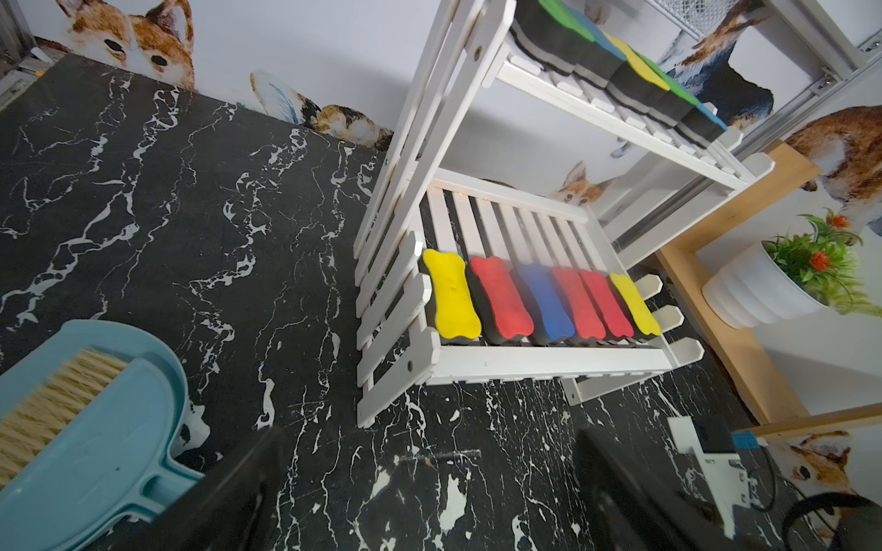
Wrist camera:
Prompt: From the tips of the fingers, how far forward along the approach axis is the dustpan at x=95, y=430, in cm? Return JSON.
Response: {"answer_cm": 7.9}

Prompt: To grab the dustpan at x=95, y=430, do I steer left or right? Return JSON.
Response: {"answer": "left"}

